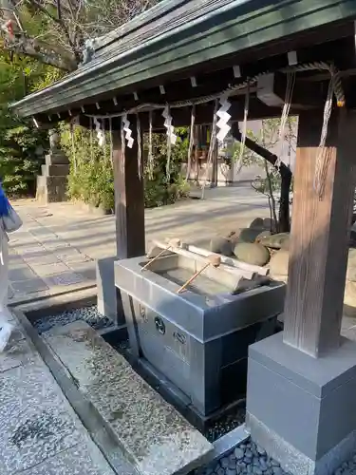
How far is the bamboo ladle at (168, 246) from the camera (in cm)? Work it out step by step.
Edge pixels: (140, 268), (180, 241)
Actual size ≈ 35.6 cm
Size in the image = √((180 − 140)² + (268 − 241)²) = 48 px
Focal length ≈ 360 px
Distance = focal length × actual size ÷ size in the image = 360 × 35.6 ÷ 48 = 267.0 cm
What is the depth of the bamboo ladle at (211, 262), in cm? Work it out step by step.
Edge pixels: (177, 290), (221, 259)
Actual size ≈ 34.5 cm
Size in the image = √((221 − 177)² + (290 − 259)²) = 54 px
Distance = focal length × actual size ÷ size in the image = 360 × 34.5 ÷ 54 = 230.0 cm
